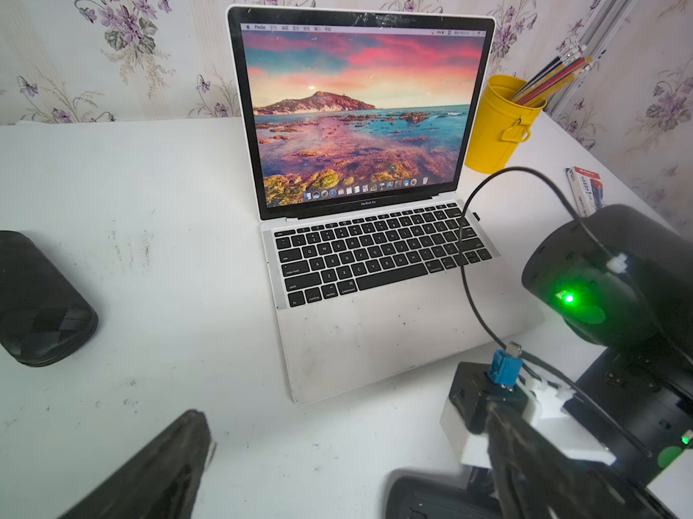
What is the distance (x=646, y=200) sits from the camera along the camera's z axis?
0.600 meters

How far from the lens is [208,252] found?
1.142 feet

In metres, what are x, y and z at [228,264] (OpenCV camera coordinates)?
(-0.137, 0.005, 0.342)

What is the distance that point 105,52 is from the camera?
421 mm

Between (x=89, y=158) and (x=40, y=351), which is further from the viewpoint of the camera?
(x=89, y=158)

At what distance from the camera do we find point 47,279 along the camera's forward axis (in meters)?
0.274

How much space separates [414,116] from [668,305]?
29.9cm

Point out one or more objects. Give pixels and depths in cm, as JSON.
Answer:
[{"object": "wireless mouse receiver", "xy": [476, 216], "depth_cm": 43.2}, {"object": "long black case", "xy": [18, 296], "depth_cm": 25.9}, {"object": "silver laptop", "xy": [387, 324], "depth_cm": 32.1}]

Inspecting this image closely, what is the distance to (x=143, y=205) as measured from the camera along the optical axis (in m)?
0.374

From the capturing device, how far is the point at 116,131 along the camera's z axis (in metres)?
0.446

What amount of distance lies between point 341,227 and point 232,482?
0.268m

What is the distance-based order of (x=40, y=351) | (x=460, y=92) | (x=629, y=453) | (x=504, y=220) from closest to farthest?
(x=629, y=453)
(x=40, y=351)
(x=460, y=92)
(x=504, y=220)

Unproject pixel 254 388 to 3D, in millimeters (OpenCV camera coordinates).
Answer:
(-86, 112, 274)

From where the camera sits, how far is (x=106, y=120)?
478mm

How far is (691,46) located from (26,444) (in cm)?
103.5

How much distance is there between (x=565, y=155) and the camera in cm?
56.9

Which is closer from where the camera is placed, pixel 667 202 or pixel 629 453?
pixel 629 453

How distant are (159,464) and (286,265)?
273 mm
